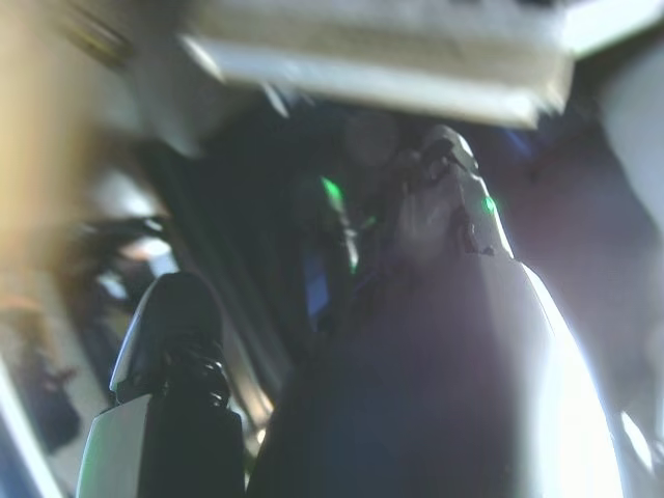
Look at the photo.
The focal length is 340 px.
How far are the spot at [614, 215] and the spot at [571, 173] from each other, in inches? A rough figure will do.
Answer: 3in
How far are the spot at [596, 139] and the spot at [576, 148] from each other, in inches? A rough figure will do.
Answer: 1in
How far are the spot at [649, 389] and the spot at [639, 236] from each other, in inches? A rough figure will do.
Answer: 10in
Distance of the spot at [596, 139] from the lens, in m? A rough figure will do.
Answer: 0.43m
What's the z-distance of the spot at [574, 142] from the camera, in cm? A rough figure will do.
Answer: 44cm
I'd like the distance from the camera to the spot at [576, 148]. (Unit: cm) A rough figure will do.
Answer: 44cm
